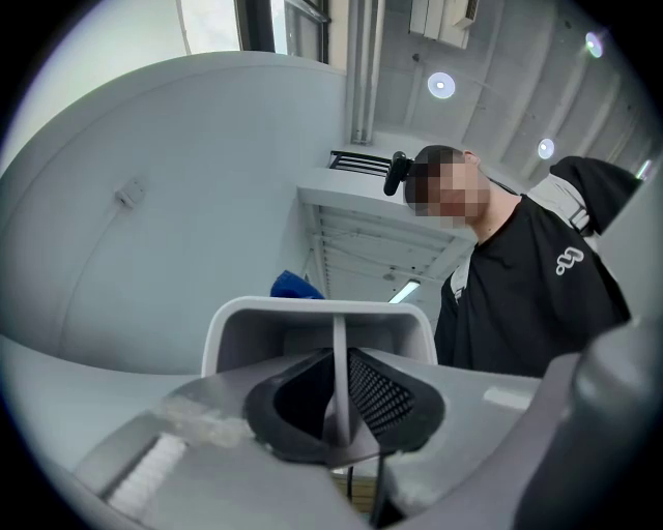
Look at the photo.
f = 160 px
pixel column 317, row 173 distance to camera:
1.48 meters
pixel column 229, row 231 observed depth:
0.74 meters
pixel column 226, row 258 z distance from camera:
0.76 meters
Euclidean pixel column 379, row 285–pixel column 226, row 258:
2.77 meters
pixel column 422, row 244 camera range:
1.94 meters
